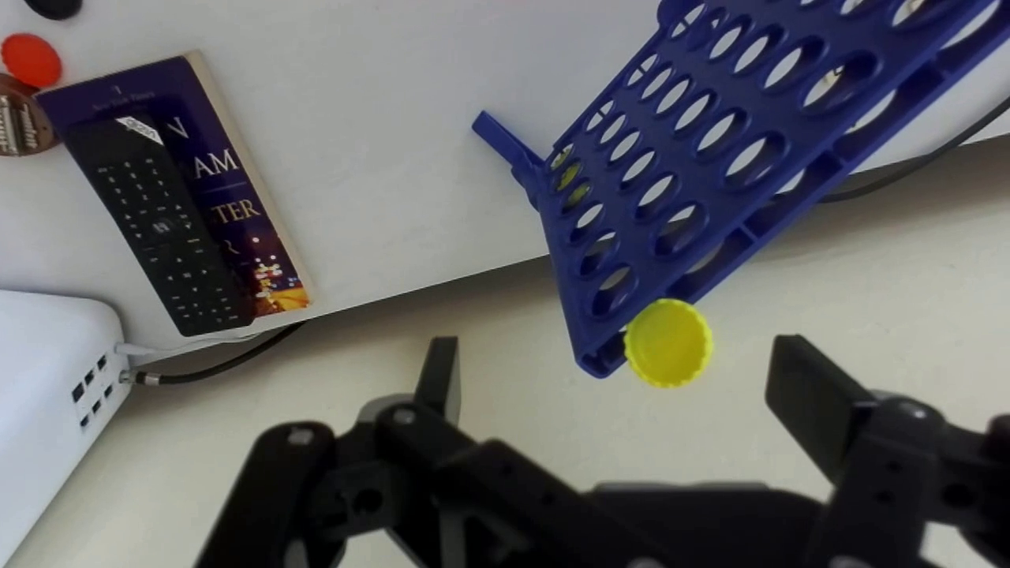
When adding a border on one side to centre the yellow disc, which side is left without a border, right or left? left
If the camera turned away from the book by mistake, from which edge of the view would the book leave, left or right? left
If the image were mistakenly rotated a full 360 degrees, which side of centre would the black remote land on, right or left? left
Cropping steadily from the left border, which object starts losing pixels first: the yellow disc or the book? the book
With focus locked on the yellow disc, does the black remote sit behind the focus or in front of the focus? behind the focus
